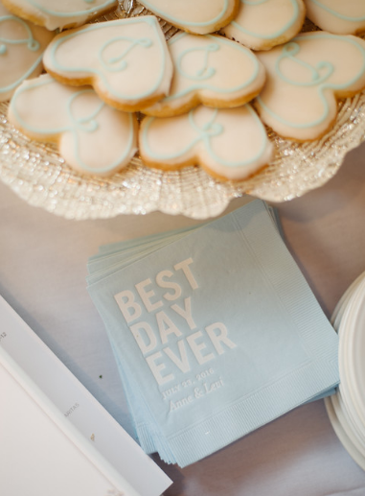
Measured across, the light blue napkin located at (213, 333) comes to 14.7 cm.
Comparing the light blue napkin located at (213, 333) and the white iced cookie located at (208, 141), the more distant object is the light blue napkin.
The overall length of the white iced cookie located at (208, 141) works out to 7.1 cm.
